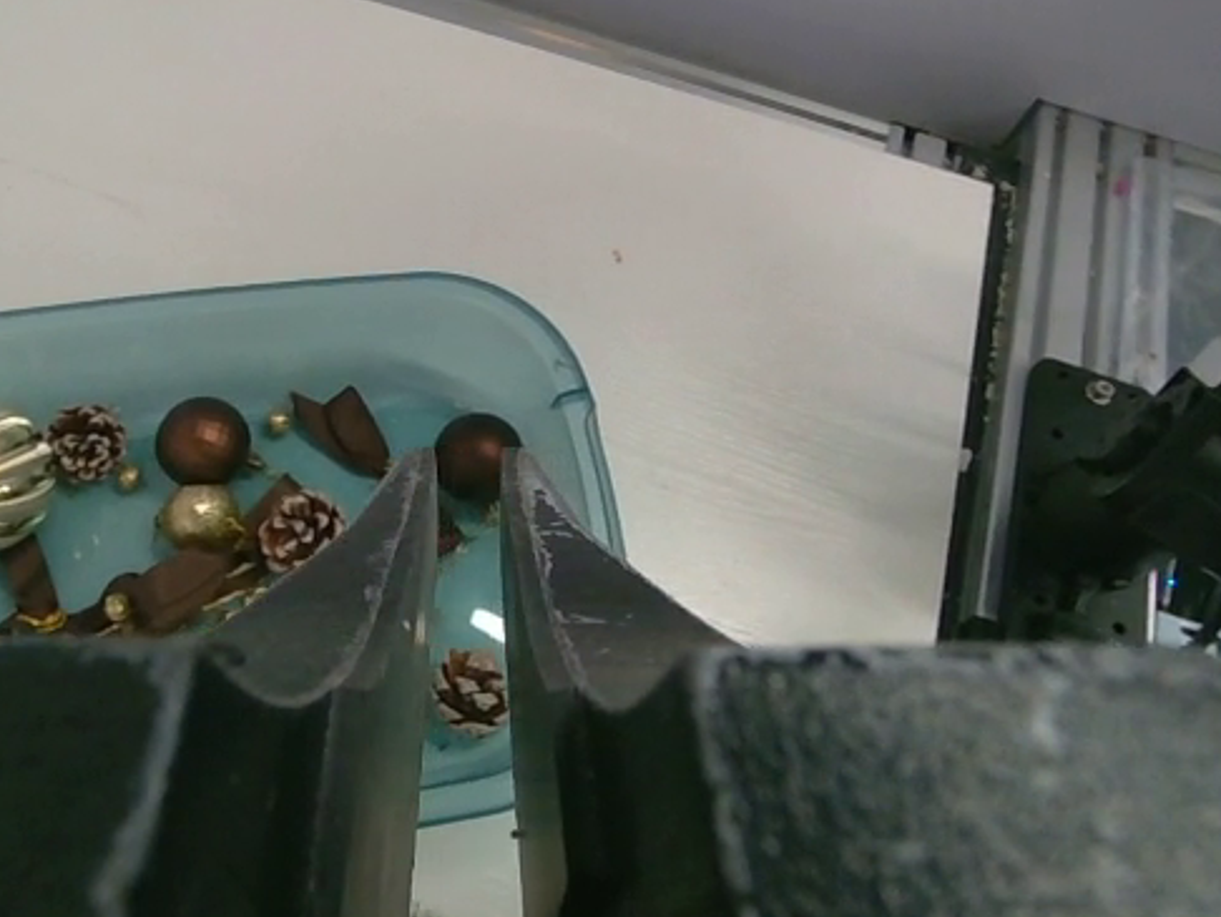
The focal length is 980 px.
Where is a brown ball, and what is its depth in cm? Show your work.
Position in the image: (204, 435)
Edge pixels: (157, 440), (249, 440)
Span in pixels = 249 - 157 = 92 px
Real span ~ 4.5 cm
Depth = focal length * real span / span in pixels = 980 * 4.5 / 92 = 47.9 cm
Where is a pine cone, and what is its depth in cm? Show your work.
Position in the image: (473, 697)
Edge pixels: (465, 652), (475, 734)
Span in pixels = sqrt((475 - 465)**2 + (734 - 652)**2) = 83 px
Real span ~ 3.6 cm
Depth = focal length * real span / span in pixels = 980 * 3.6 / 83 = 42.5 cm
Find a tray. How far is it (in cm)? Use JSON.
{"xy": [433, 347], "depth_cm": 52.7}
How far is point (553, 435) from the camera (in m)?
0.477
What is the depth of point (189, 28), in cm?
68.1
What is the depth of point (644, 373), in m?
0.564
